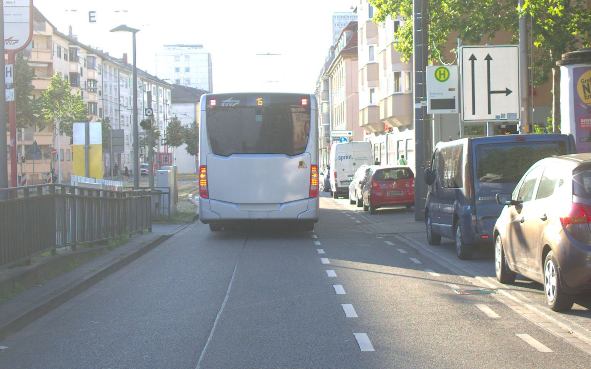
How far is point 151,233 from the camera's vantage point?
22588 millimetres

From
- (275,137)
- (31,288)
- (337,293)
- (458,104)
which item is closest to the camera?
(31,288)

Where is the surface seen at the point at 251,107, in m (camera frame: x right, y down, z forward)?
(-0.86, -1.49, 21.59)

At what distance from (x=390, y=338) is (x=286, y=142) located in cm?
1235

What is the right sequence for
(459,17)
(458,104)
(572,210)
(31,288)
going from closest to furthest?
(572,210), (31,288), (458,104), (459,17)

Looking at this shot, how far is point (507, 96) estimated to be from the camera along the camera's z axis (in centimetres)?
2228

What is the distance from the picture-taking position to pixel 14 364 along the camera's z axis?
8.13 m

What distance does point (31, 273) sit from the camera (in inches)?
465

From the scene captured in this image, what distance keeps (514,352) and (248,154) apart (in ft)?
44.2

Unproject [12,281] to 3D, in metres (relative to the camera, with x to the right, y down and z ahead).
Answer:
(-2.94, 1.05, 11.06)

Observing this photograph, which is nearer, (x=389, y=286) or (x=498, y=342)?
(x=498, y=342)

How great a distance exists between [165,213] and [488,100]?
31.7ft

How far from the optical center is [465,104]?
75.3 feet

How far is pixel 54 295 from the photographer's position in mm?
11598

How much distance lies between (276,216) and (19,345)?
12.6m

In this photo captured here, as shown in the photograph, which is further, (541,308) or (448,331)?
(541,308)

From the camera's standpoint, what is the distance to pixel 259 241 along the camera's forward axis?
837 inches

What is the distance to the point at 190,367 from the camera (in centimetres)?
803

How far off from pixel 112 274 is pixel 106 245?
3.14 m

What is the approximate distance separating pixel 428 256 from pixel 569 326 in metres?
8.15

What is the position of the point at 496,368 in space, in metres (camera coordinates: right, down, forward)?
(1.56, 1.43, 8.09)

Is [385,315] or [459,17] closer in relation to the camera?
[385,315]

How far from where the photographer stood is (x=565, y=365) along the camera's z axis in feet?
26.8
